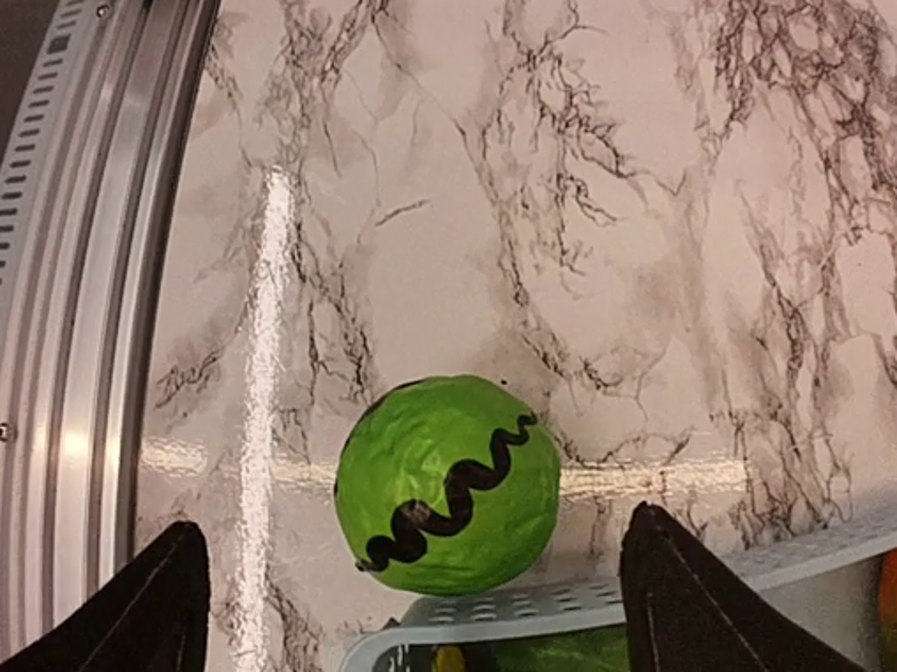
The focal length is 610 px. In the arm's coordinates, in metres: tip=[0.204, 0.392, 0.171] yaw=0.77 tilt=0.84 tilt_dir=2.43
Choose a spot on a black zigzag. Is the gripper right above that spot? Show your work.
Black zigzag: at (412, 517)
Spot straight below the gripper: (434, 522)
Gap right in the image ≈ -0.007 m
Gap up in the image ≈ 0.001 m
Image right, in the arm's axes = (cos(yaw), sin(yaw)) = (cos(0.77), sin(0.77)) = (0.718, 0.696)
Image up, in the arm's axes = (-sin(yaw), cos(yaw)) = (-0.696, 0.718)
Move = gap right × image right + gap up × image up = -0.007 × (0.718, 0.696) + 0.001 × (-0.696, 0.718) = (-0.006, -0.004) m
Target = tip + move = (0.204, 0.392) + (-0.006, -0.004) = (0.198, 0.388) m
Length of the move = √((-0.006)² + (-0.004)²) = 0.007 m
Lined up (within 0.02 m)? 0.007 < 0.02, so yes
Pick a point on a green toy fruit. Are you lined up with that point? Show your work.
Green toy fruit: at (447, 473)
Spot straight below the gripper: (434, 522)
Gap right in the image ≈ 0.004 m
Gap up in the image ≈ 0.014 m
Image right, in the arm's axes = (cos(yaw), sin(yaw)) = (cos(0.77), sin(0.77)) = (0.718, 0.696)
Image up, in the arm's axes = (-sin(yaw), cos(yaw)) = (-0.696, 0.718)
Move = gap right × image right + gap up × image up = 0.004 × (0.718, 0.696) + 0.014 × (-0.696, 0.718) = (-0.007, 0.013) m
Target = tip + move = (0.204, 0.392) + (-0.007, 0.013) = (0.197, 0.405) m
Length of the move = √((-0.007)² + 0.013²) = 0.015 m
Lined up (within 0.02 m)? 0.015 < 0.02, so yes
